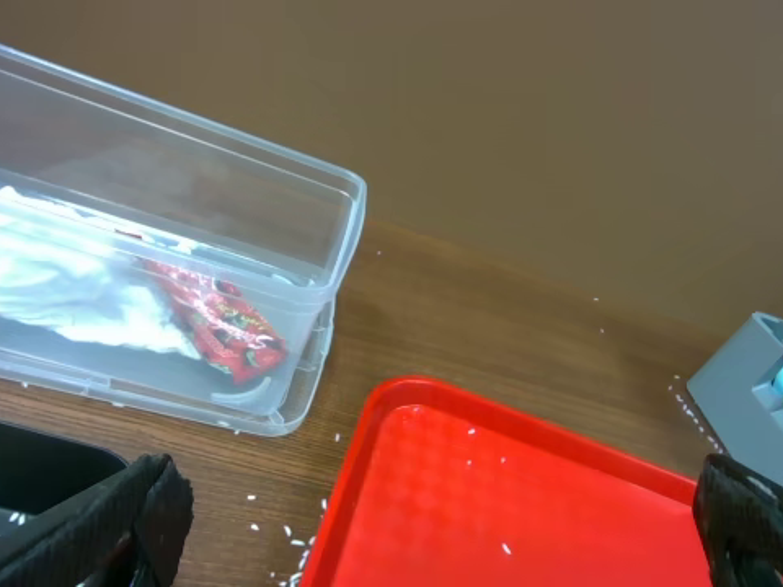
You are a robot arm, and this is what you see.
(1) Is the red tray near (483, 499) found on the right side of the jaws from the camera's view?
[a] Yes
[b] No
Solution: a
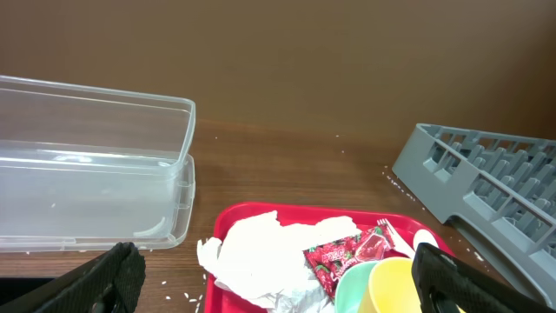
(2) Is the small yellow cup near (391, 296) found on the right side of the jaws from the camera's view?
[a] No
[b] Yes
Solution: b
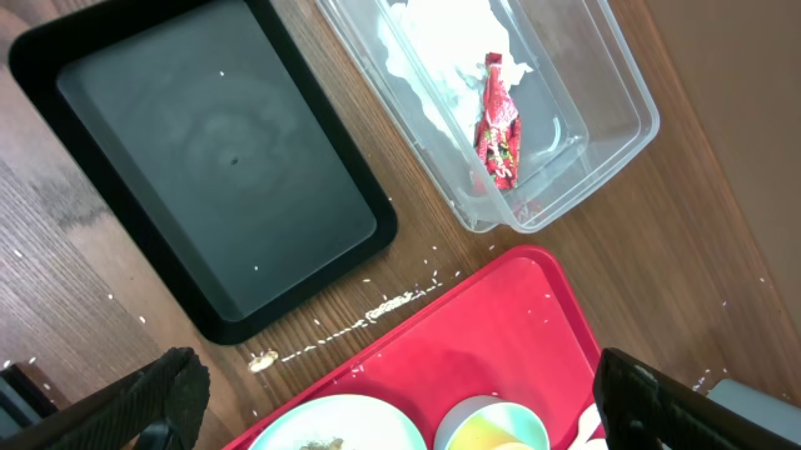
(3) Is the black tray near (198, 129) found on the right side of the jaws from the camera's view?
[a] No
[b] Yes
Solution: a
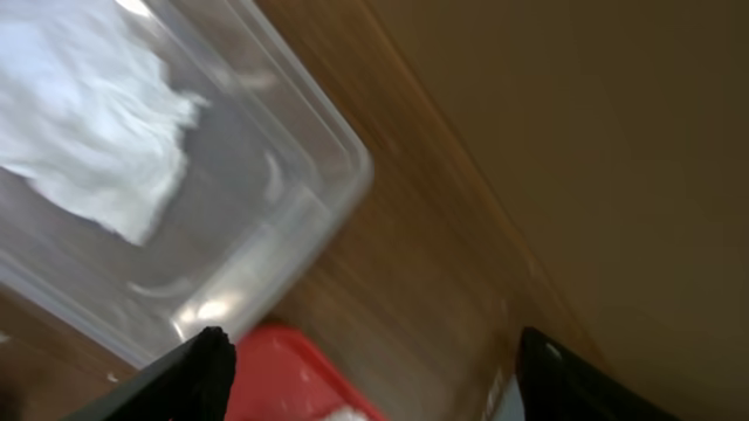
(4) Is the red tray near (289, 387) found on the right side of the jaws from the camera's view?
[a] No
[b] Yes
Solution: a
